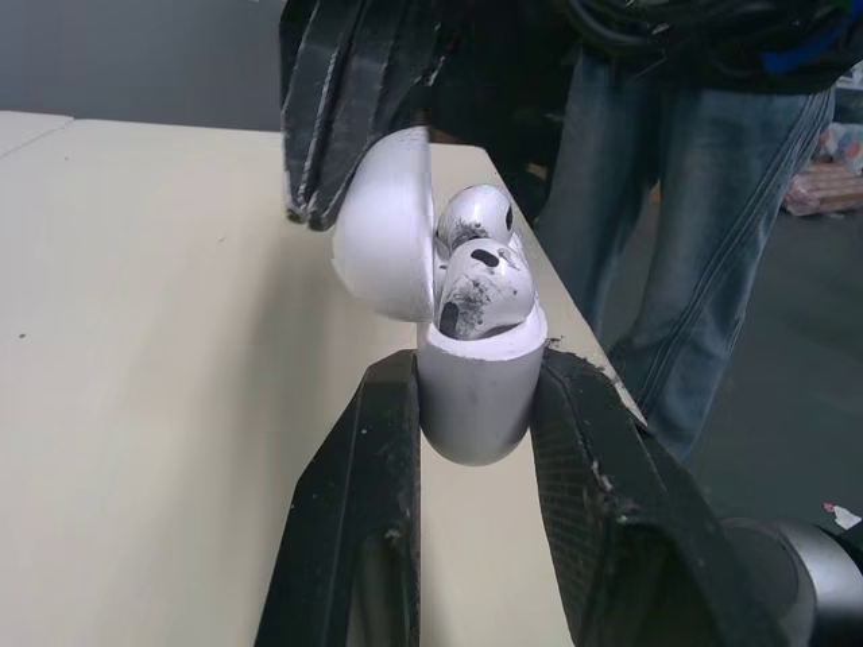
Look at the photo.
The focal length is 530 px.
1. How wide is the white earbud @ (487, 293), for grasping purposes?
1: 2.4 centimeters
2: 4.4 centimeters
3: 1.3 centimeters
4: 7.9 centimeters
3: 1.3 centimeters
